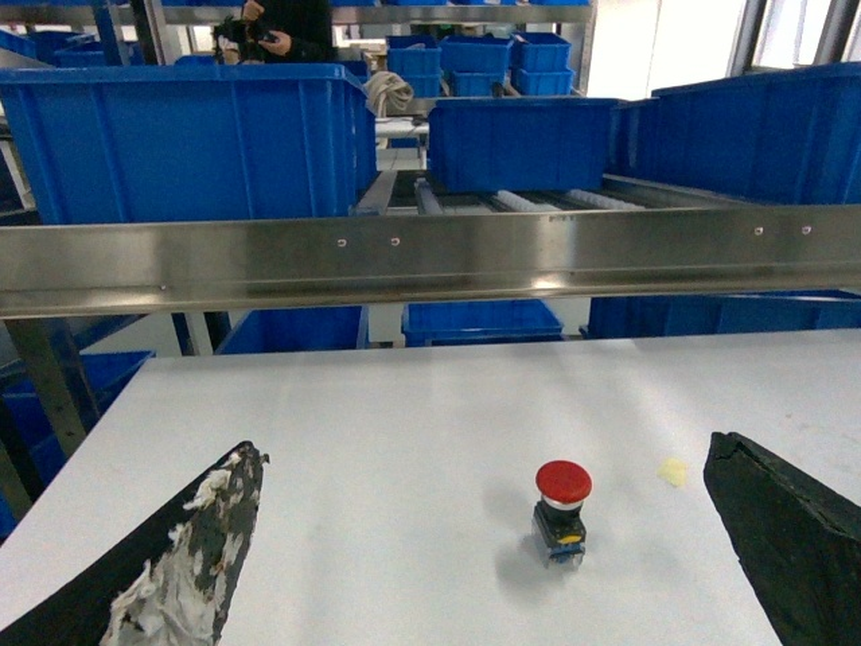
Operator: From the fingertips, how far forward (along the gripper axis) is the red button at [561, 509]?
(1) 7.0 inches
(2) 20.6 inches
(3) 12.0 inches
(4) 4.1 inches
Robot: 1
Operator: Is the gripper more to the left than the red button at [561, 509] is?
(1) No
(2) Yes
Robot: 2
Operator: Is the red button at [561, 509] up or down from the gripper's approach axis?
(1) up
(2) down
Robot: 2
